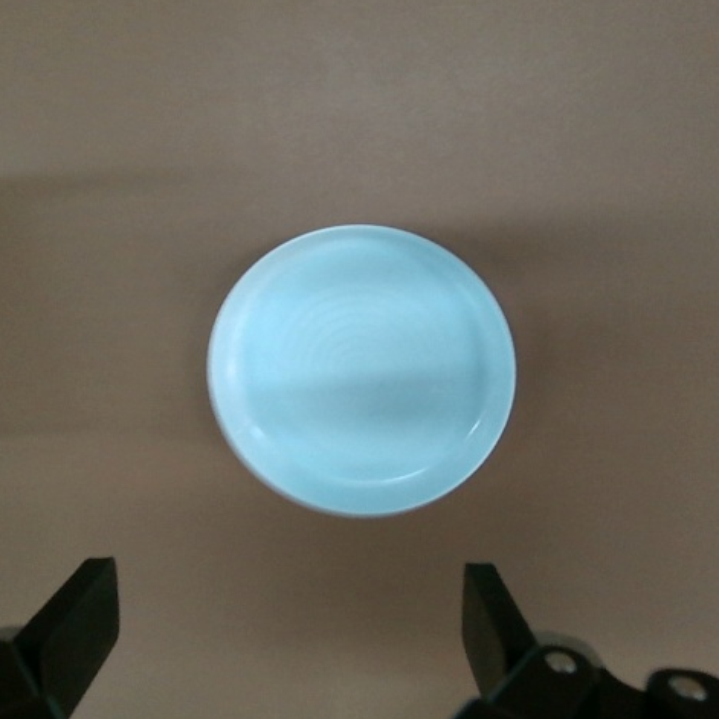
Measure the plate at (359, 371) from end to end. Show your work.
Real size ≈ 18.3 cm
Endpoints: (208, 370), (515, 370)
Size in pixels = 515 - 208 = 307 px
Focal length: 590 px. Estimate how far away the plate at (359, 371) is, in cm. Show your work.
Distance from the camera = focal length * real size / size in pixels = 590 * 18.3 / 307 = 35.2 cm
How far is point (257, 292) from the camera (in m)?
0.35
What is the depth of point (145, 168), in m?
0.35
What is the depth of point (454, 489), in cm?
38.5
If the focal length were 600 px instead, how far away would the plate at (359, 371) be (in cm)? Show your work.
Distance from the camera = focal length * real size / size in pixels = 600 * 18.3 / 307 = 35.8 cm
